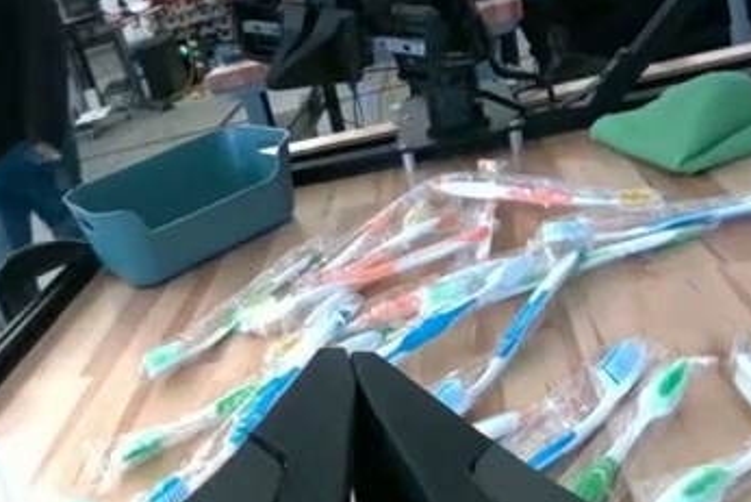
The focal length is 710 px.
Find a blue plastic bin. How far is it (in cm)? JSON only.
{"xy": [213, 211], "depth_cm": 62.8}
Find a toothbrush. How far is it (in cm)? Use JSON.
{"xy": [663, 394], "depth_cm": 32.0}
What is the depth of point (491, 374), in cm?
38.0
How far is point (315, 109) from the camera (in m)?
2.442
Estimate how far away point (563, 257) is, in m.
0.452
